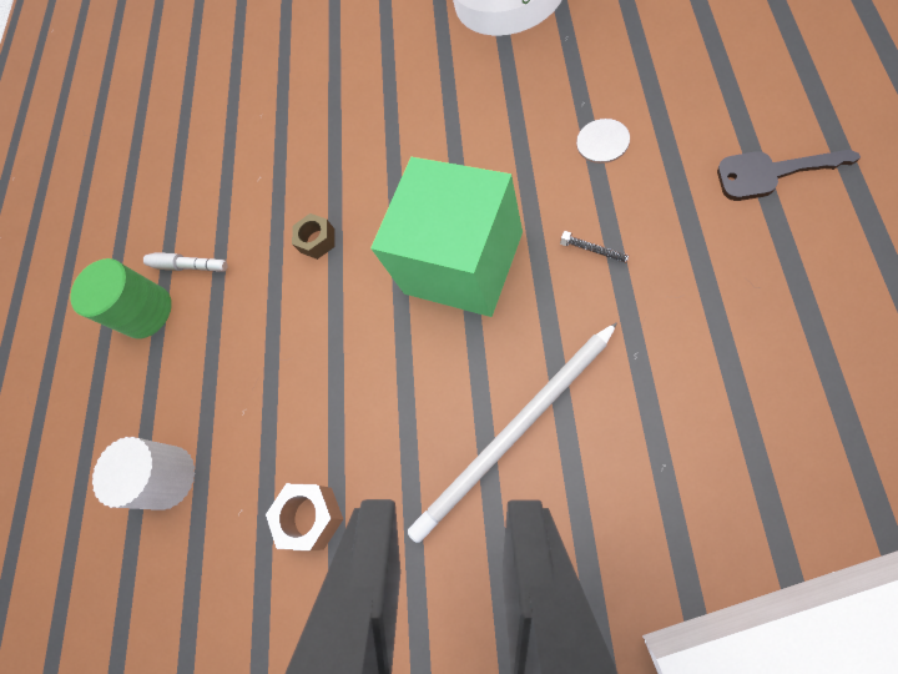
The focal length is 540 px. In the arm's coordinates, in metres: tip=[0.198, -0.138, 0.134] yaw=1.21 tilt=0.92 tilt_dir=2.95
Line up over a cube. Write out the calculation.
Cube: pixel (450, 234)
Where the gripper would land, going straight down: (521, 535)
Gap right in the image ≈ -0.018 m
Gap up in the image ≈ 0.113 m
Image right, in the arm's axes = (cos(yaw), sin(yaw)) = (cos(1.21), sin(1.21)) = (0.353, 0.936)
Image up, in the arm's axes = (-sin(yaw), cos(yaw)) = (-0.936, 0.353)
Move = gap right × image right + gap up × image up = -0.018 × (0.353, 0.936) + 0.113 × (-0.936, 0.353) = (-0.112, 0.023) m
Target = tip + move = (0.198, -0.138) + (-0.112, 0.023) = (0.086, -0.115) m
Length of the move = √((-0.112)² + 0.023²) = 0.114 m
Lined up before moving (within 0.02 m)? 0.114 ≥ 0.02, so no
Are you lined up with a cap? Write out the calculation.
Cap: pixel (142, 474)
Where the gripper would land, going straight down: (521, 535)
Gap right in the image ≈ -0.158 m
Gap up in the image ≈ 0.025 m
Image right, in the arm's axes = (cos(yaw), sin(yaw)) = (cos(1.21), sin(1.21)) = (0.353, 0.936)
Image up, in the arm's axes = (-sin(yaw), cos(yaw)) = (-0.936, 0.353)
Move = gap right × image right + gap up × image up = -0.158 × (0.353, 0.936) + 0.025 × (-0.936, 0.353) = (-0.079, -0.139) m
Target = tip + move = (0.198, -0.138) + (-0.079, -0.139) = (0.119, -0.277) m
Length of the move = √((-0.079)² + (-0.139)²) = 0.160 m
Lined up (within 0.02 m)? 0.160 ≥ 0.02, so no
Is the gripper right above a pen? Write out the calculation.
Pen: pixel (509, 436)
Where the gripper would land, going straight down: (521, 535)
Gap right in the image ≈ -0.003 m
Gap up in the image ≈ 0.039 m
Image right, in the arm's axes = (cos(yaw), sin(yaw)) = (cos(1.21), sin(1.21)) = (0.353, 0.936)
Image up, in the arm's axes = (-sin(yaw), cos(yaw)) = (-0.936, 0.353)
Move = gap right × image right + gap up × image up = -0.003 × (0.353, 0.936) + 0.039 × (-0.936, 0.353) = (-0.038, 0.011) m
Target = tip + move = (0.198, -0.138) + (-0.038, 0.011) = (0.160, -0.127) m
Length of the move = √((-0.038)² + 0.011²) = 0.040 m
Lined up (within 0.02 m)? 0.040 ≥ 0.02, so no
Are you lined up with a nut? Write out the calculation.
Nut: pixel (287, 517)
Where the gripper would land, going straight down: (521, 535)
Gap right in the image ≈ -0.099 m
Gap up in the image ≈ 0.008 m
Image right, in the arm's axes = (cos(yaw), sin(yaw)) = (cos(1.21), sin(1.21)) = (0.353, 0.936)
Image up, in the arm's axes = (-sin(yaw), cos(yaw)) = (-0.936, 0.353)
Move = gap right × image right + gap up × image up = -0.099 × (0.353, 0.936) + 0.008 × (-0.936, 0.353) = (-0.042, -0.090) m
Target = tip + move = (0.198, -0.138) + (-0.042, -0.090) = (0.156, -0.228) m
Length of the move = √((-0.042)² + (-0.090)²) = 0.099 m
Lined up (within 0.02 m)? 0.099 ≥ 0.02, so no
